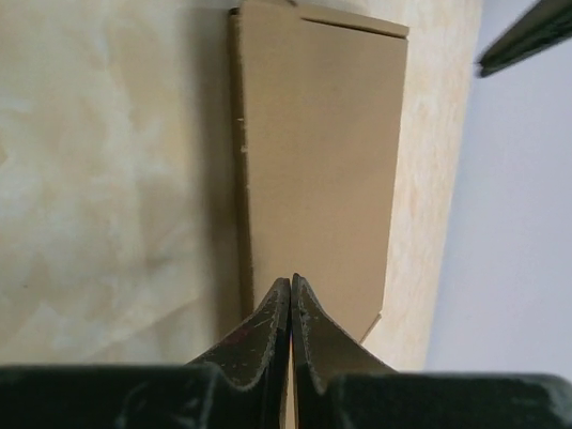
Pixel x=438, y=157 is at a depth of 540 millimetres.
Pixel x=58, y=66 is at a depth of 116 millimetres.
Pixel x=136, y=311 is at a depth of 153 millimetres.
Pixel x=531, y=270 is at a depth of 650 millimetres.
Pixel x=511, y=39 is at a depth of 123 millimetres.
Pixel x=374, y=58 is at a depth of 212 millimetres.
